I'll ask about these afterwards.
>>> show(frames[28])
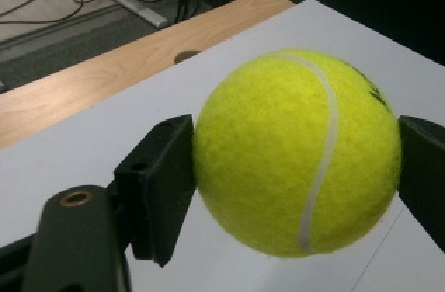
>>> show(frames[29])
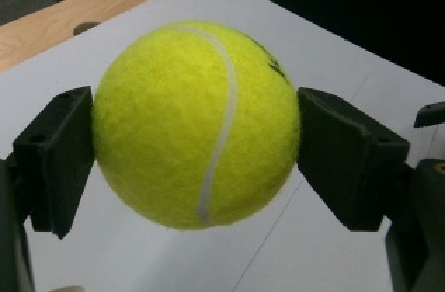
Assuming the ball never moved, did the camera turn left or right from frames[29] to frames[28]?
left
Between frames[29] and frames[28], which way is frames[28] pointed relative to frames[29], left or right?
left
